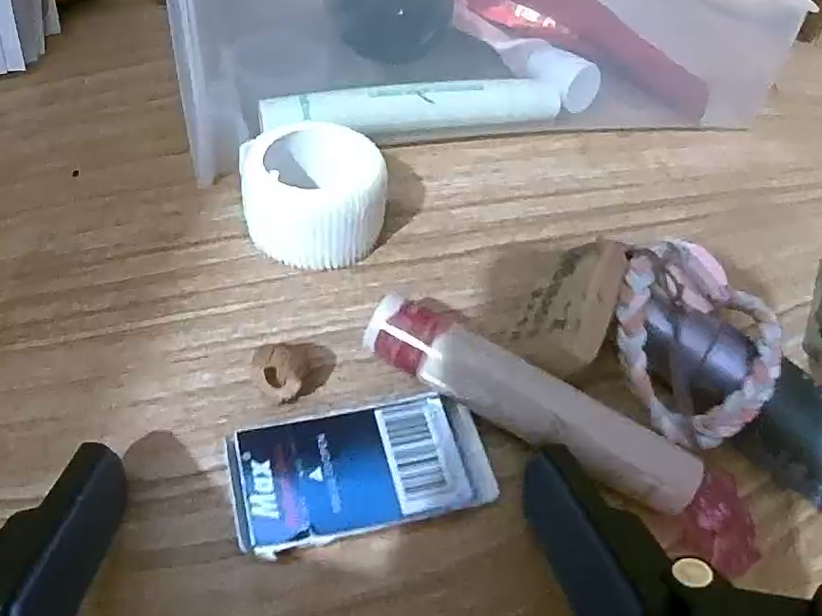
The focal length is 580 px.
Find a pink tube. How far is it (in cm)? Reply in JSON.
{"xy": [526, 401], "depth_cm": 11.6}
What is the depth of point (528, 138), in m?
0.201
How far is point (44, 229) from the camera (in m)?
0.169
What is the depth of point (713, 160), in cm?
19.9
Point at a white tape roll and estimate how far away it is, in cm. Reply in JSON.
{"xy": [314, 197], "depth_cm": 14.1}
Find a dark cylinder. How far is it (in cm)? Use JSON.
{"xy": [801, 416], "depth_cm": 10.1}
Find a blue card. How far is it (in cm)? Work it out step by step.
Pixel: (360, 477)
Endpoints: (228, 500), (484, 448)
Apparent size = sqrt((484 - 228)**2 + (500 - 448)**2) = 261 px
Actual size ~ 5.5 cm
Depth = focal length * actual size / apparent size = 580 * 5.5 / 261 = 12.2 cm
